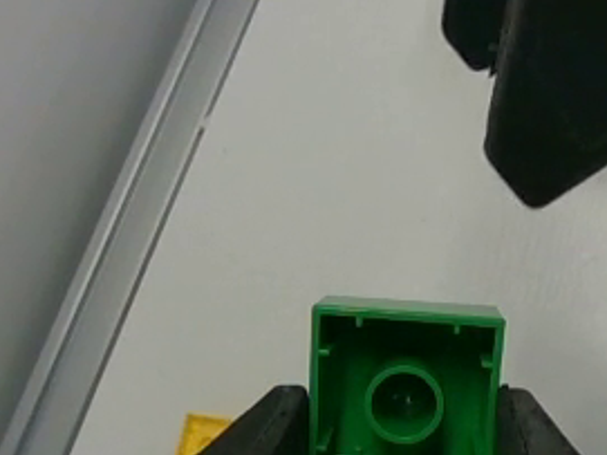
As far as I can tell, the spot at [36, 453] is 499 millimetres from the camera.
The estimated depth of the spot at [14, 321] from the camera is 522 millimetres.
A string stretched from the spot at [502, 444] to the spot at [435, 400] would measure 25 millimetres.
Between the spot at [502, 444] and the spot at [328, 43], the one closer to the camera is the spot at [502, 444].
